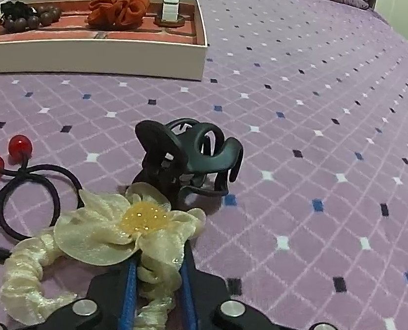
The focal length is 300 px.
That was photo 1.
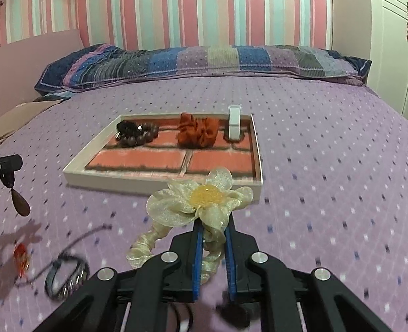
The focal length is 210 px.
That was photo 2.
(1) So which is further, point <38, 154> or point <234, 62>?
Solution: Point <234, 62>.
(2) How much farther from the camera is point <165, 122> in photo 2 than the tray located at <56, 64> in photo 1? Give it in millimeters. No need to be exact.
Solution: 235 millimeters.
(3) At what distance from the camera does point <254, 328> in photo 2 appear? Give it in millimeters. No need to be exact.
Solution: 136 millimeters.
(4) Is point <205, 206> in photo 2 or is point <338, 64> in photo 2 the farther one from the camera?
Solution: Point <338, 64> in photo 2.
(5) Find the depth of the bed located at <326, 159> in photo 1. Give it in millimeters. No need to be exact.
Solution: 206 millimeters.
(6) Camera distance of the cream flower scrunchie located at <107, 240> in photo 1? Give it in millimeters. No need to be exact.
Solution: 96 millimeters.
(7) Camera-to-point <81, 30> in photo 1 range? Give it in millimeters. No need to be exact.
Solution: 352 millimeters.
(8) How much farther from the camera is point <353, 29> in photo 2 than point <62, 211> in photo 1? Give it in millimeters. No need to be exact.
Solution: 747 millimeters.
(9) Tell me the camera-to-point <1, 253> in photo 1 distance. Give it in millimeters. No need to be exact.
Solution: 110 millimeters.
